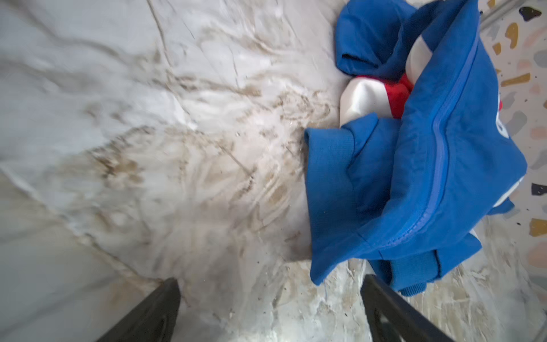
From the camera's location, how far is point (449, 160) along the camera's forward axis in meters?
0.149

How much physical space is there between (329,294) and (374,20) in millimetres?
365

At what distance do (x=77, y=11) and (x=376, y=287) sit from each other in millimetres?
236

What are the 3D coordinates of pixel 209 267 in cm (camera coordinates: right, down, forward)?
(-3.9, 5.3, 12.4)

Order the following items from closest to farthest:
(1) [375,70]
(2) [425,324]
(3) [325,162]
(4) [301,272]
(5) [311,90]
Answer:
(2) [425,324] → (4) [301,272] → (3) [325,162] → (5) [311,90] → (1) [375,70]

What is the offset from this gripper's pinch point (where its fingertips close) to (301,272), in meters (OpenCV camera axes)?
(0.026, 0.019, 0.062)

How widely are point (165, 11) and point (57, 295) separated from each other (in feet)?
0.653

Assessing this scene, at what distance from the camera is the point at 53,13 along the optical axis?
123 millimetres

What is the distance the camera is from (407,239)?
13.7cm

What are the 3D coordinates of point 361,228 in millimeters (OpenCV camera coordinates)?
(62, 31, 130)

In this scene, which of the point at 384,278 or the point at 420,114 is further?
the point at 384,278

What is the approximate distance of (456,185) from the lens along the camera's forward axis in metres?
0.145

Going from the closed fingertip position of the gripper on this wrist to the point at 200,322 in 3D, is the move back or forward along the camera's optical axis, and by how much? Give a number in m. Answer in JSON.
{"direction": "forward", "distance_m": 0.020}

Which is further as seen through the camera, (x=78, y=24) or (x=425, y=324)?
(x=78, y=24)

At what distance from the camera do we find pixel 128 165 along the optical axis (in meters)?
0.119

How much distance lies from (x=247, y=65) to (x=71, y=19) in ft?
0.414

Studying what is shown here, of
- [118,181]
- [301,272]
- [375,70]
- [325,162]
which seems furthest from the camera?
[375,70]

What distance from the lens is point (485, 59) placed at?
18.6 centimetres

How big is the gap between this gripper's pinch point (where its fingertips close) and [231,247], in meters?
0.049

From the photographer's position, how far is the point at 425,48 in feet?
0.710

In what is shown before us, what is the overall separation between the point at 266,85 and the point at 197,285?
17.6cm

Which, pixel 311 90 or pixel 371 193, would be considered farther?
pixel 311 90

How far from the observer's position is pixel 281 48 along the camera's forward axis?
0.225 metres

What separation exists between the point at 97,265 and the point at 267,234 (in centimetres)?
10.2

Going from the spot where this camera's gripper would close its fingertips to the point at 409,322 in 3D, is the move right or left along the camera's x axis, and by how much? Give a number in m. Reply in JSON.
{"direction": "right", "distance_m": 0.048}

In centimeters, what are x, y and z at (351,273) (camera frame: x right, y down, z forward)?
(7.7, 8.3, 18.1)

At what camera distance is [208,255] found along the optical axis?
0.126 m
